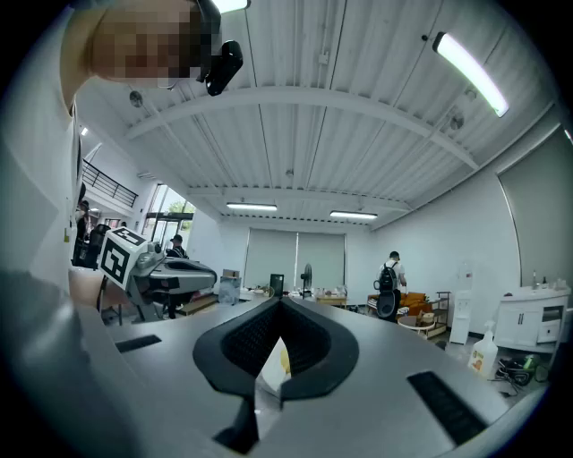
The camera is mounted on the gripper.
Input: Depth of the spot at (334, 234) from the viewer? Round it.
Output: approximately 4.59 m
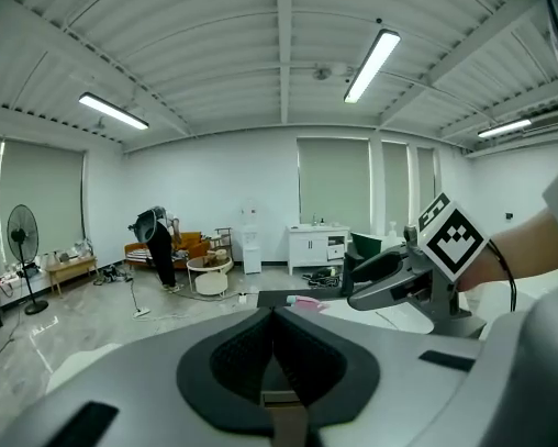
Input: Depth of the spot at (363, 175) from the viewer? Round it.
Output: approximately 3.23 m
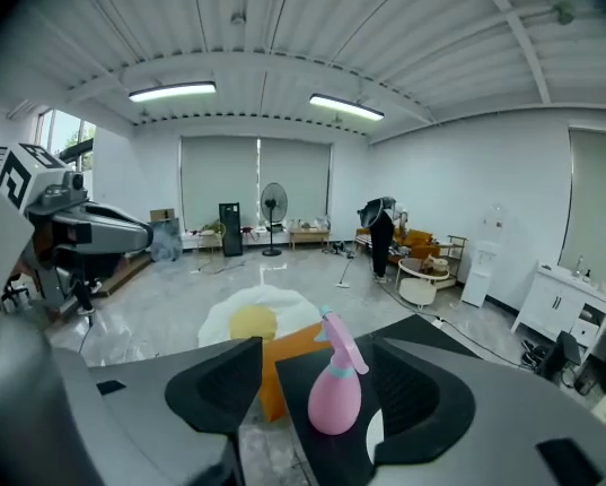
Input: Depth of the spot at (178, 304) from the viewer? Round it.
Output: approximately 1.70 m
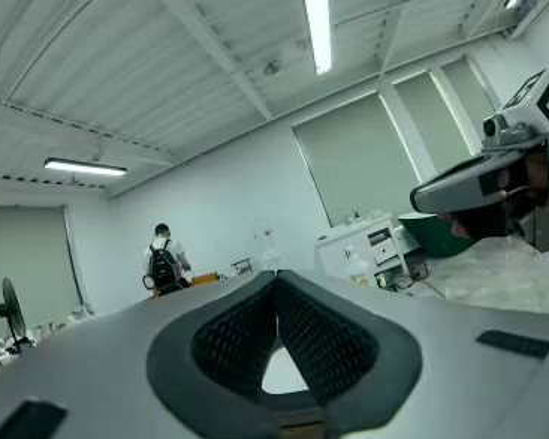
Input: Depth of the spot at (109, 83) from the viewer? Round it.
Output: approximately 1.52 m
